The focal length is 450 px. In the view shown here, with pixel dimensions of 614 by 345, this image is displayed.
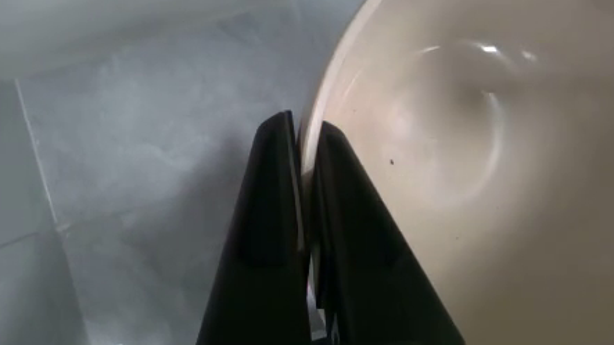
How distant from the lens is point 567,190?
176 mm

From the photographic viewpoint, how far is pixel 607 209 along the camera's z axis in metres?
0.17

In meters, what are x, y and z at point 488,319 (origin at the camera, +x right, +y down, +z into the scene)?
(0.064, 0.052, 0.168)

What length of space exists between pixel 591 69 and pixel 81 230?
692mm

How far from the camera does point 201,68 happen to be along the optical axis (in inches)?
26.03

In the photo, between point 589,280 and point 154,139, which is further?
point 154,139

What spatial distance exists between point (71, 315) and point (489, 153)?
2.241 feet

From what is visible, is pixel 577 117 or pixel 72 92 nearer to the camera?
pixel 577 117

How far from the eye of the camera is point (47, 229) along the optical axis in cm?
64.5

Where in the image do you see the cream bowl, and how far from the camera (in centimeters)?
[519, 136], 17.8 centimeters

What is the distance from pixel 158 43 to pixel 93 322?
0.45m

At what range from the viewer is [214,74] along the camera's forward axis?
664mm

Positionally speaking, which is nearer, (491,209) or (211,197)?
(491,209)

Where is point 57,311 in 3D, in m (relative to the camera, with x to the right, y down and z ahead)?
(-0.358, 0.200, 0.626)

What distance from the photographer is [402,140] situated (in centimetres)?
17.0

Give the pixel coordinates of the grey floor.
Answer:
[101,176]

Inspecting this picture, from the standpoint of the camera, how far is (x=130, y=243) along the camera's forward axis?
690 millimetres

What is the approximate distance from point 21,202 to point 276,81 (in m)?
0.40

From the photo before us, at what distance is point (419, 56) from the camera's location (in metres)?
0.16
